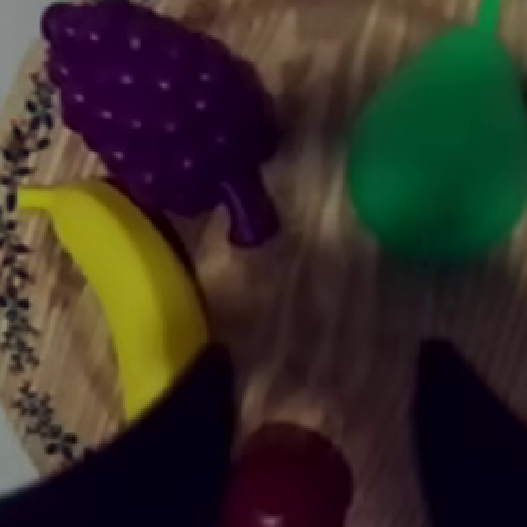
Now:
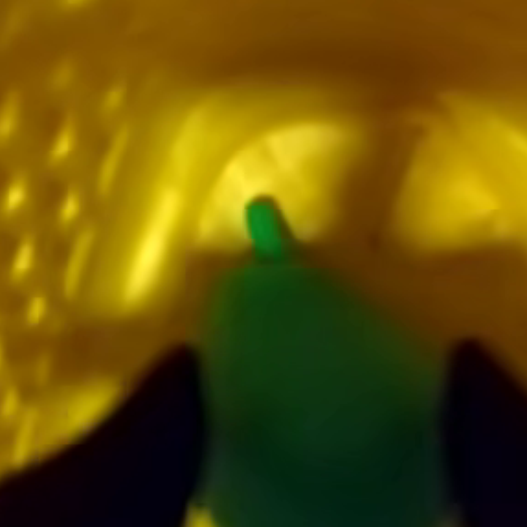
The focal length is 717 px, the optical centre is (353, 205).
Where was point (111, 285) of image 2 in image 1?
out of view
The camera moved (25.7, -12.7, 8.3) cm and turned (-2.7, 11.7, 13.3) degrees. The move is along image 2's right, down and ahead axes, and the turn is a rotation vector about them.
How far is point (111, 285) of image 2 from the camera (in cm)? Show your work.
In image 1: out of view, so can't triangulate
Depth by eye ≈ 17.5 cm
